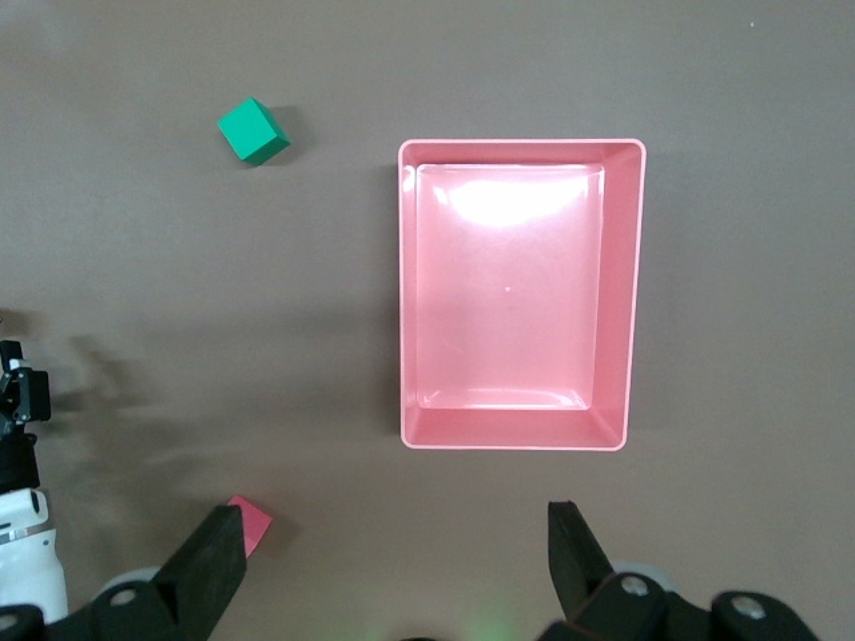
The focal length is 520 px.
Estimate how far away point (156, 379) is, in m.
0.68
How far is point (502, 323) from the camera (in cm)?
63.8
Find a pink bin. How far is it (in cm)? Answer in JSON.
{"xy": [515, 295], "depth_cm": 63.0}
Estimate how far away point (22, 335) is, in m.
0.67
